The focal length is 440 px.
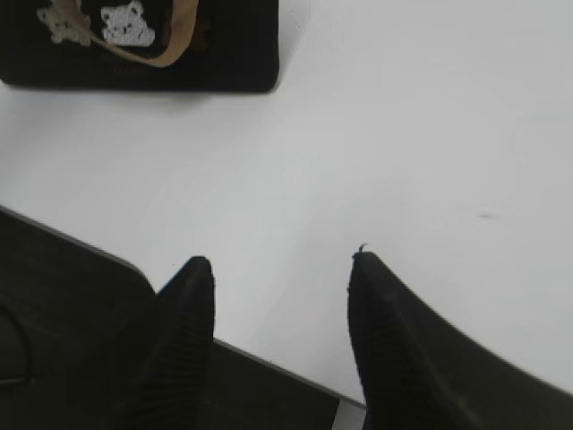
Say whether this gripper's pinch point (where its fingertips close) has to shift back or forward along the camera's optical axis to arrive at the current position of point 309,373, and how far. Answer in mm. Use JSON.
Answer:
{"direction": "forward", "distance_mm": 216}

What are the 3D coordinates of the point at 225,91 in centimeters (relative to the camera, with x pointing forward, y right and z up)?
(43.8, -6.3, 10.6)

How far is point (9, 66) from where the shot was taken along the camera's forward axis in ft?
1.317

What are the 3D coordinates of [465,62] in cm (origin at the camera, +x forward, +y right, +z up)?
(49.0, 19.5, 15.1)

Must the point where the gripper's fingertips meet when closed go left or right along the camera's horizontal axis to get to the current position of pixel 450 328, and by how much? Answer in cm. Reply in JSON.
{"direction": "right", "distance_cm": 3.1}

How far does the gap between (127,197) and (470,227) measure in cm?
30.9

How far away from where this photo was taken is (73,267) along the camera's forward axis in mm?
1221

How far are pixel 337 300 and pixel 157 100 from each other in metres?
0.258

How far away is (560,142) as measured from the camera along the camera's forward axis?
452mm

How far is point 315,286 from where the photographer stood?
36.7 cm

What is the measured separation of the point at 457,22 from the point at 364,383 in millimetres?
511

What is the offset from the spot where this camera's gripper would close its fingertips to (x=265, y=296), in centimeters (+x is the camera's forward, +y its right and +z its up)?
(24.0, -1.8, -5.4)

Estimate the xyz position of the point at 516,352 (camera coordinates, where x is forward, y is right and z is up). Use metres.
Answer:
(0.356, 0.183, -0.124)

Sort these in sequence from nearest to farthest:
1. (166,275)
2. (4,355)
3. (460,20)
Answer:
(166,275) < (460,20) < (4,355)

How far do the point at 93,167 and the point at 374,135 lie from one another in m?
0.267

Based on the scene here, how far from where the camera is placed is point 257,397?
1.022 m

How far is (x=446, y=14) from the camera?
1.704 feet

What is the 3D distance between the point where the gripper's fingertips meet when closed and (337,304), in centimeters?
25.2

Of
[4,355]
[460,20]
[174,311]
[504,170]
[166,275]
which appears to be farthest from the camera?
[4,355]

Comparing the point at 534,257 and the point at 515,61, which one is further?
the point at 515,61

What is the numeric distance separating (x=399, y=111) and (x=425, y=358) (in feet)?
1.343

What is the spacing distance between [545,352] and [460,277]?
0.085 meters

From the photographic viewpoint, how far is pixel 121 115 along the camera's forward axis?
424mm

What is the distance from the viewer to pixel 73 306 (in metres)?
1.176

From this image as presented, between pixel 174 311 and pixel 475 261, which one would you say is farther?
pixel 475 261

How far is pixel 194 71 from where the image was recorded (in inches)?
16.09

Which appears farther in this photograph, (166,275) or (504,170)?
(504,170)
